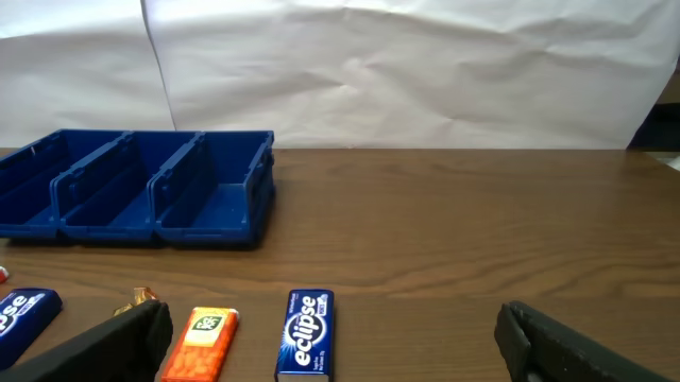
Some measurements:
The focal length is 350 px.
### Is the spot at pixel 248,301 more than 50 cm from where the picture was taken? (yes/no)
No.

